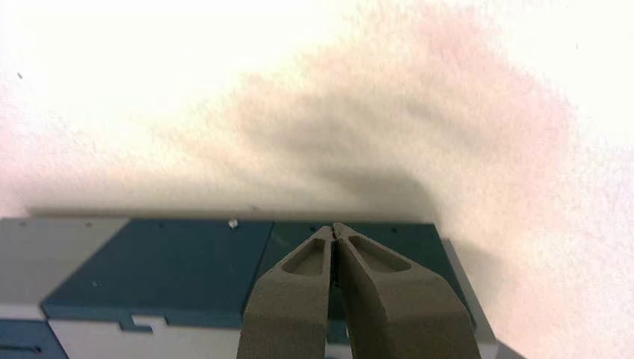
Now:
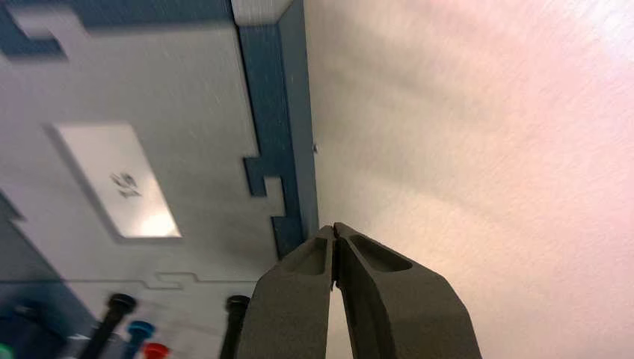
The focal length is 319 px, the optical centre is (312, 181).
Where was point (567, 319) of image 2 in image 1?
out of view
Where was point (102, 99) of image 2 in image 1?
out of view
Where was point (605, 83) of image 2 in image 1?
out of view
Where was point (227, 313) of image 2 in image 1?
out of view
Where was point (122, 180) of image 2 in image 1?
out of view
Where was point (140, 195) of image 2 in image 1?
out of view
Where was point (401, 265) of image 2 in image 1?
on the gripper
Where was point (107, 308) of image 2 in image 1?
out of view
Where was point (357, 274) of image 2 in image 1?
on the gripper
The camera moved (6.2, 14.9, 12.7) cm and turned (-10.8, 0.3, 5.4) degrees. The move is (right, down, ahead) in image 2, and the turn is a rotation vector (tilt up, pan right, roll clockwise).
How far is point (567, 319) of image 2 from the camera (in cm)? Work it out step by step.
In image 1: out of view, so can't triangulate
Depth ≈ 29.3 cm
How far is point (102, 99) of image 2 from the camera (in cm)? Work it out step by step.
In image 1: out of view, so can't triangulate
Depth ≈ 8.7 cm
